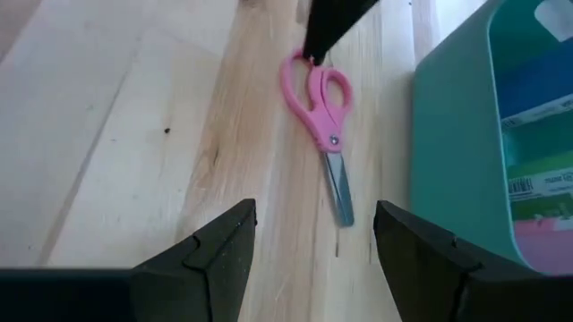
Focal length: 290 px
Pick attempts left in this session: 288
12 cm — is the teal basket at (x=452, y=133) closer than that to the camera? Write 1 for yes and 0 for no.
Answer:
0
Now determine: the wooden tabletop at (x=133, y=133) or the point at (x=548, y=263), which is farther from the camera?
Answer:
My answer is the point at (x=548, y=263).
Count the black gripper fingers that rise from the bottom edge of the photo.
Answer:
There are two black gripper fingers at the bottom edge.
How distant is the teal basket at (x=452, y=133) from the wooden tabletop at (x=133, y=133)?
Answer:
It's about 18.9 cm.
What's the z-distance of the point at (x=431, y=128) from the camera?
Answer:
21.2 cm, roughly.
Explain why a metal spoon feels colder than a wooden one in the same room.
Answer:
Metal conducts heat away from your hand faster than wood does.
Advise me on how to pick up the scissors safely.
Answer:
Grip the handles, not the blades.
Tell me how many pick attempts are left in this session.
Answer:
288 pick attempts
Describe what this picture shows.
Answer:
Pink-handled scissors are on a wooden surface between black gripper parts, with a teal bin holding colorful items on the right.
